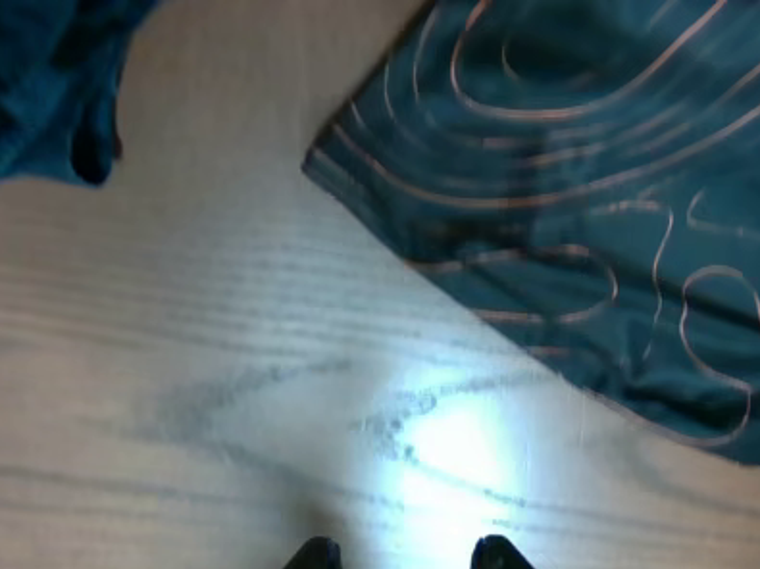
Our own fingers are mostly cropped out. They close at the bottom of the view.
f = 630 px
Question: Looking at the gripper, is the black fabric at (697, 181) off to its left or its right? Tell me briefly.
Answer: Going by the photo, right.

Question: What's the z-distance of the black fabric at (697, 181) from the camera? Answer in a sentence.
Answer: It's about 0.244 m away.

